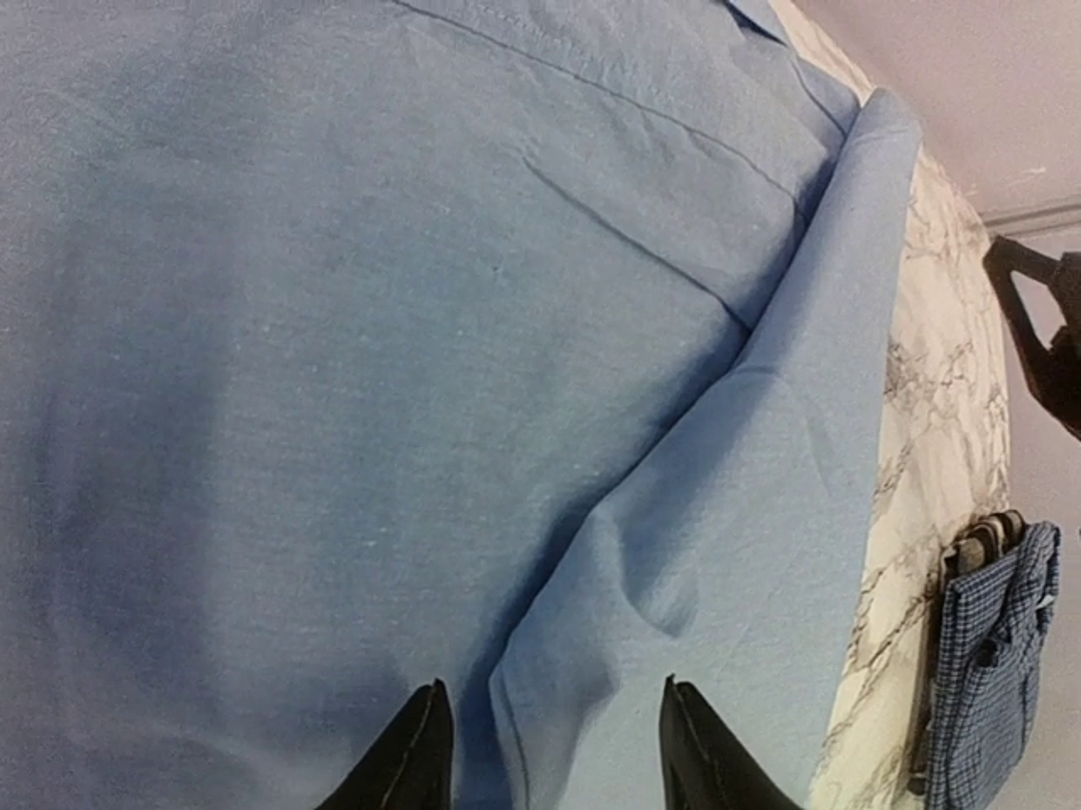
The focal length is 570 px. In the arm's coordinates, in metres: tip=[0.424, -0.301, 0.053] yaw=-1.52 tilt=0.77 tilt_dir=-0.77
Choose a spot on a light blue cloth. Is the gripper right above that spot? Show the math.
Light blue cloth: at (392, 397)
Going straight down, the gripper lands at: (467, 657)
Gap right in the picture ~ -0.016 m
Gap up in the picture ~ 0.059 m
Picture right, in the arm's axes = (cos(yaw), sin(yaw)) = (cos(-1.52), sin(-1.52)) = (0.051, -0.999)
Picture up, in the arm's axes = (-sin(yaw), cos(yaw)) = (0.999, 0.051)
Move = gap right * picture right + gap up * picture up = -0.016 * (0.051, -0.999) + 0.059 * (0.999, 0.051) = (0.058, 0.019) m
New position = tip + move = (0.424, -0.301) + (0.058, 0.019) = (0.482, -0.282) m
Length of the move = sqrt(0.058**2 + 0.019**2) = 0.061 m
Lined up (within 0.02 m)? 0.061 >= 0.02, so no
